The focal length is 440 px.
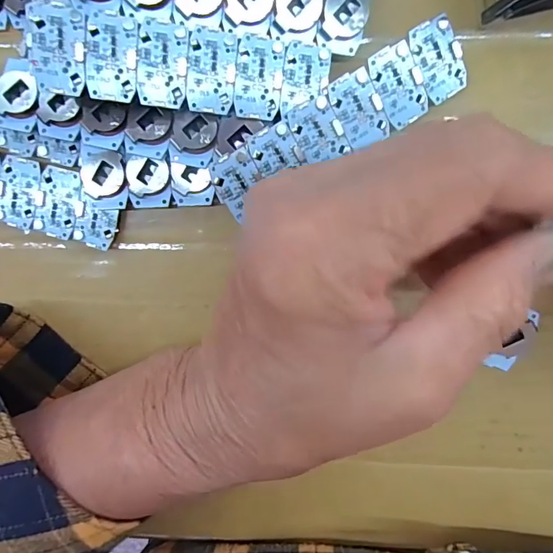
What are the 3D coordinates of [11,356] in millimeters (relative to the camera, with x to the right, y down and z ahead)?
(-123, 37, 195)

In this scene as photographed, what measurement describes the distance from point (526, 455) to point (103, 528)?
0.600ft

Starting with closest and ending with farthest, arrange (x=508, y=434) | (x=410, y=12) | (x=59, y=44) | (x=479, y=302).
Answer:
(x=479, y=302), (x=59, y=44), (x=410, y=12), (x=508, y=434)

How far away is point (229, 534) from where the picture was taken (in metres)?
0.216

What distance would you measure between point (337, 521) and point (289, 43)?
0.218 m

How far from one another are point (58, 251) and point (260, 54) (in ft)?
0.394

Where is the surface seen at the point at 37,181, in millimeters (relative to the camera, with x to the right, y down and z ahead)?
(-104, -41, 184)

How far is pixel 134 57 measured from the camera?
0.158m

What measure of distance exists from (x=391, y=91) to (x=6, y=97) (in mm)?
152

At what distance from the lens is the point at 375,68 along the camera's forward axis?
169mm

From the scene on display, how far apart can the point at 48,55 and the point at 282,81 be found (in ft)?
0.281

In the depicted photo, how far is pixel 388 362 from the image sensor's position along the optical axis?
11.0 cm

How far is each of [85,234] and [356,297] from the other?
13.7 cm

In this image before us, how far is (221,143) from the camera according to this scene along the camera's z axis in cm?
17.1

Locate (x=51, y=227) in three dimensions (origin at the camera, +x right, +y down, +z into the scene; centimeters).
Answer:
(-9.9, -2.2, 18.7)

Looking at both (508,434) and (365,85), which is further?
(508,434)

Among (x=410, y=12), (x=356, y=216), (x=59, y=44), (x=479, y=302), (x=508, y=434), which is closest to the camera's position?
(x=356, y=216)

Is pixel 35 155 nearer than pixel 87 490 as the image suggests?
No

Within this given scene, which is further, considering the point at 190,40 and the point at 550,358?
the point at 550,358

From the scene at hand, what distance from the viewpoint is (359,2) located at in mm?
166

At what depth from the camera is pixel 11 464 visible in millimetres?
134

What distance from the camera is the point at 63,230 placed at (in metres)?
0.187

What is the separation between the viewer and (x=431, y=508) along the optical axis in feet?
0.696
